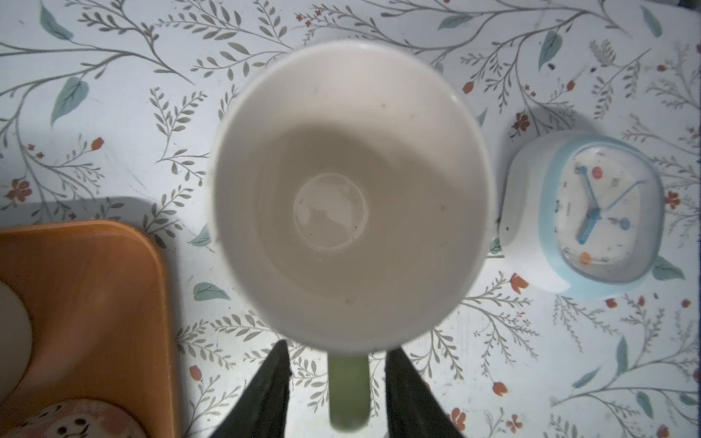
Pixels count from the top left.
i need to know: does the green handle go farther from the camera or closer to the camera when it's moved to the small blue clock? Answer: farther
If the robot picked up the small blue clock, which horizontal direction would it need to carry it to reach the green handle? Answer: left
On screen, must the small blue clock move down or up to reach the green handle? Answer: down
